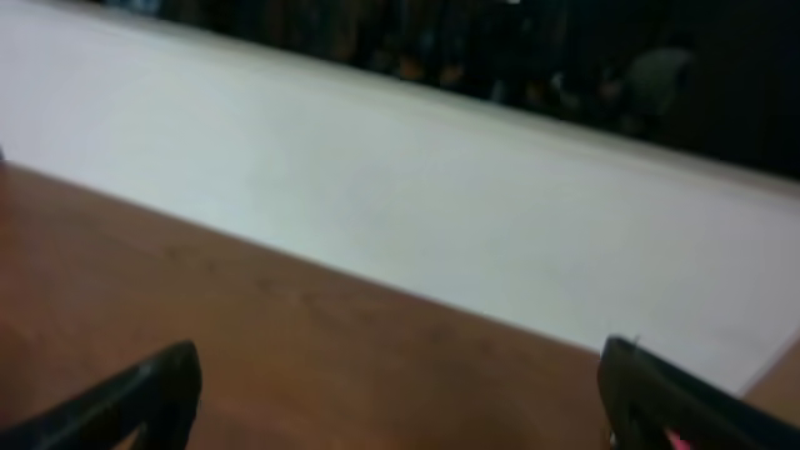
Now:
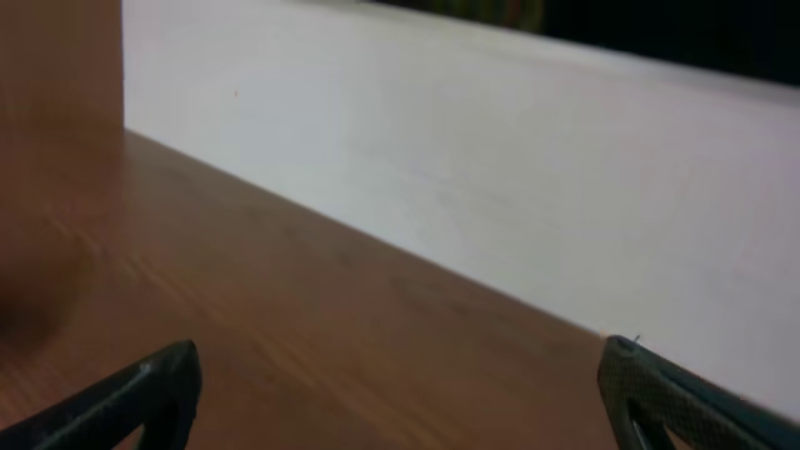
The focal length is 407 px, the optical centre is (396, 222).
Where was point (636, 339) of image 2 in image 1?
[500, 312]
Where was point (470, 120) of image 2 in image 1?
[353, 157]
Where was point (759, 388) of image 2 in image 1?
[578, 335]
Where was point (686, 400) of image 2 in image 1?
on the gripper
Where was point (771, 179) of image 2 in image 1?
[576, 200]
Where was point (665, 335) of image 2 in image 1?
[518, 308]
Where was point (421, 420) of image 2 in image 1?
[335, 427]
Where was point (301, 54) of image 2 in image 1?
[186, 95]
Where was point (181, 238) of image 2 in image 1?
[111, 301]
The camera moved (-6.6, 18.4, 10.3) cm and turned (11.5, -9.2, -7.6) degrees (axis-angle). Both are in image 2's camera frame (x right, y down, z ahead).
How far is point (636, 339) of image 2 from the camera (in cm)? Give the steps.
In image 1: (500, 312)
Lens distortion: small
Without the rotation = (500, 312) rotated by (-11.5, 9.2, 7.6) degrees = (563, 431)
Shift in y = 431 − 339 = 92 px
Pixels from centre = 431 − 222 = 209 px
Depth = (focal length × move down − pixels from centre × move ahead) / shift = (407 × 18.4 − 209 × 10.3) / 92 = (7488.8 − 2152.7) / 92 = 5336.1 / 92 = 58.0 cm
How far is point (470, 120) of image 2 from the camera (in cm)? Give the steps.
In image 1: (353, 157)
Lens distortion: small
Without the rotation = (353, 157) rotated by (-11.5, 9.2, 7.6) degrees = (422, 239)
Shift in y = 239 − 120 = 119 px
Pixels from centre = 239 − 222 = 17 px
Depth = (focal length × move down − pixels from centre × move ahead) / shift = (407 × 18.4 − 17 × 10.3) / 119 = (7488.8 − 175.1) / 119 = 7313.7 / 119 = 61.5 cm
